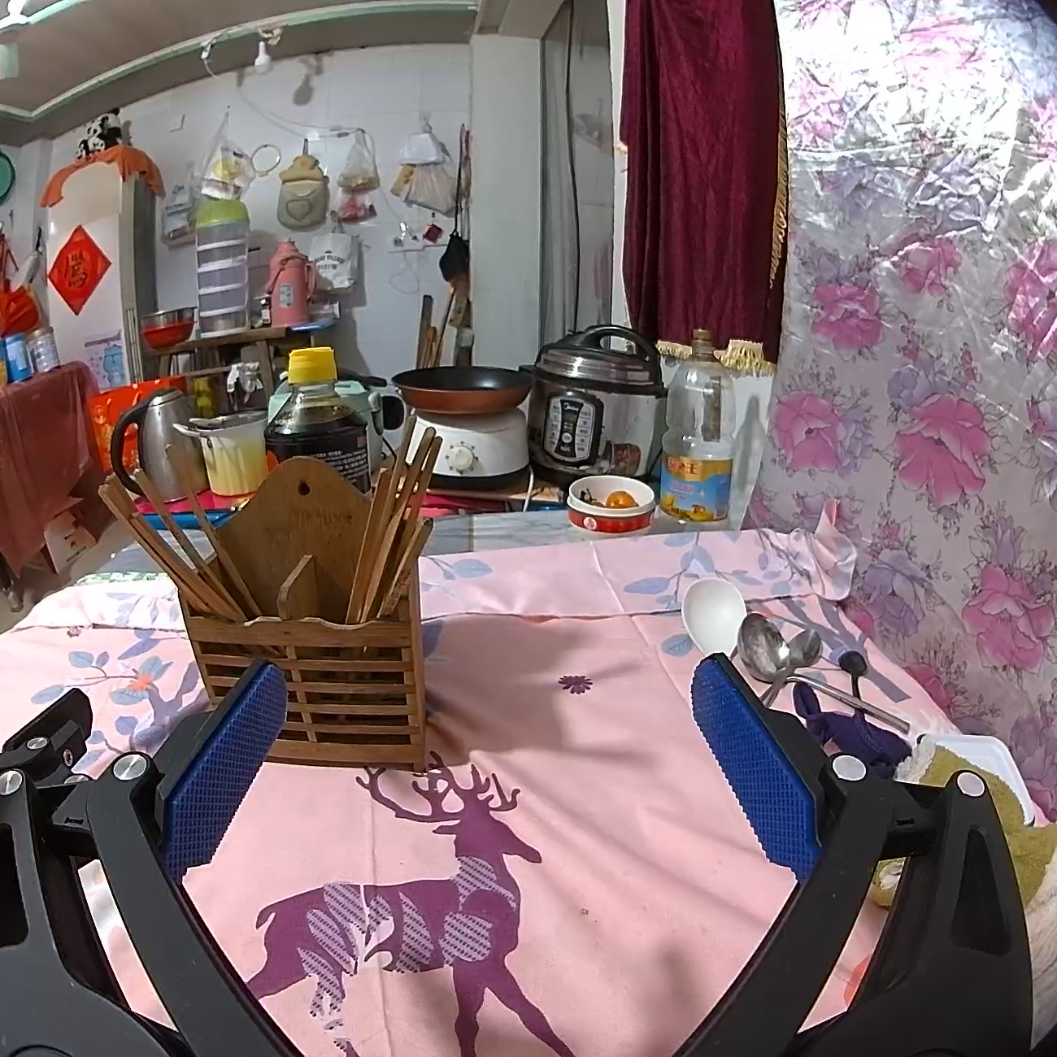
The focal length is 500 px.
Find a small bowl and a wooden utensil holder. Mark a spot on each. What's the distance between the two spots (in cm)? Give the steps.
Small bowl: pixel (585, 515), depth: about 63.6 cm
Wooden utensil holder: pixel (355, 684), depth: about 28.1 cm
Difference across the image: about 22.8 cm
Depth difference = 63.6 - 28.1 = 35.5 cm
Straight-line distance = sqrt(difference across the image^2 + depth difference^2) = sqrt(22.8^2 + 35.5^2) = 42.2 cm
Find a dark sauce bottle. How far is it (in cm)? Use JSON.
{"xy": [315, 424], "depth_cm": 31.1}
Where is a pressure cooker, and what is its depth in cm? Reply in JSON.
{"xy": [594, 402], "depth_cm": 82.2}
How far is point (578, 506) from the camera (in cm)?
64.2
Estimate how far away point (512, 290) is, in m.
2.057
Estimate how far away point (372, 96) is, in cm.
169.8
